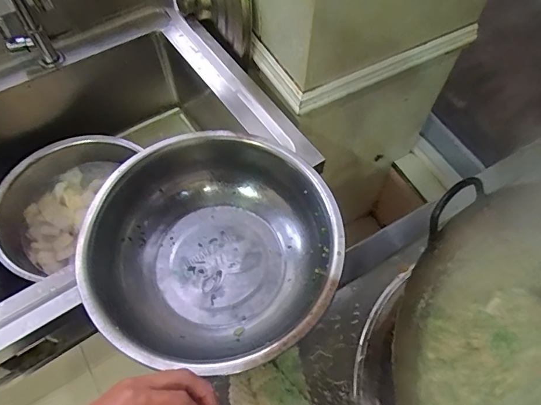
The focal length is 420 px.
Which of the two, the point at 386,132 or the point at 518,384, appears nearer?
the point at 518,384

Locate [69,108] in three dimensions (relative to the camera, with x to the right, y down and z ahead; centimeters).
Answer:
(-47.5, -22.4, 101.5)

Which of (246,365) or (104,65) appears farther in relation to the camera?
(104,65)

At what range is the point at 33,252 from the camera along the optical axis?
92.8 centimetres

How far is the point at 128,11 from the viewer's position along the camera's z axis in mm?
983

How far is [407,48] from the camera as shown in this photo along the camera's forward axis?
2.724 feet

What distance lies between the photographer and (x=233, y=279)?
639 mm

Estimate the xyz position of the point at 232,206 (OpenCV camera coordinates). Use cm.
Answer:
(-6.1, 0.6, 68.7)

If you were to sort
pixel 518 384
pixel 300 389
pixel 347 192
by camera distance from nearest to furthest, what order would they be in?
pixel 518 384 < pixel 300 389 < pixel 347 192

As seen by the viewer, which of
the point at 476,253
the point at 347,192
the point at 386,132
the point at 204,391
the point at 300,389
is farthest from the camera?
the point at 347,192

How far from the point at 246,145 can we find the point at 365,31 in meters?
0.307

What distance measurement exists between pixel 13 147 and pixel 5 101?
0.149m

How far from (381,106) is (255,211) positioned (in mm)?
484

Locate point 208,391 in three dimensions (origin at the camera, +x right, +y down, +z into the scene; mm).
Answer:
(-60, 186, 415)

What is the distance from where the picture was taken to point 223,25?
0.877 metres

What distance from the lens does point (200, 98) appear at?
1159 mm

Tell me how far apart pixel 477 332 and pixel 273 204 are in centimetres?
34.3

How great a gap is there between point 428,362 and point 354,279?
0.697 ft

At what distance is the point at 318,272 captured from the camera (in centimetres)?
59.6

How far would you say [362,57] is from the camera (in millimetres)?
776

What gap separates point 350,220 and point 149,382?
3.769ft

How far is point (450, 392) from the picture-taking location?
1.508ft

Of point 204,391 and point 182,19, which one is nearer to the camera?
point 204,391
